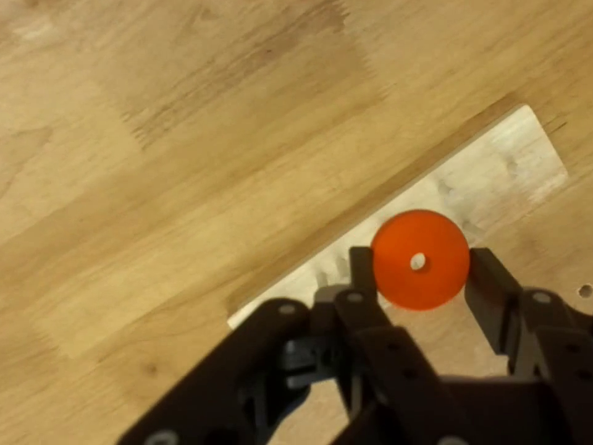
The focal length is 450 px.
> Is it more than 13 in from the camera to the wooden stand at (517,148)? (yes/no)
no
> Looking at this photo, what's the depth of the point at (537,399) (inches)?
3.4 in.
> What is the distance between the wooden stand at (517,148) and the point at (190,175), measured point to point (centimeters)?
Looks like 18.9 cm.
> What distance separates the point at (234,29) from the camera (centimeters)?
I'd say 24.7 cm.
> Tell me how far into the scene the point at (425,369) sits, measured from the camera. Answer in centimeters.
Roughly 8.8 cm.
